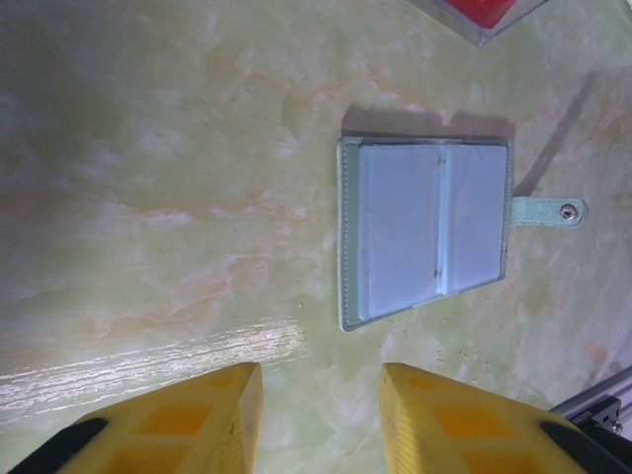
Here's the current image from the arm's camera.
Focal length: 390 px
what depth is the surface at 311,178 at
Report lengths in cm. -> About 19.5 cm.
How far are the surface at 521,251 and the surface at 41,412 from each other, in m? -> I'd say 0.326 m.
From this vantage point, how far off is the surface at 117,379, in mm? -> 157 mm or so.
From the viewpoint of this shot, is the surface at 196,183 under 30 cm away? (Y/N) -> Y.
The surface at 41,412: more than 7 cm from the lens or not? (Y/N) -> Y.
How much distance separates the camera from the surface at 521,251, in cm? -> 31.6 cm, roughly.
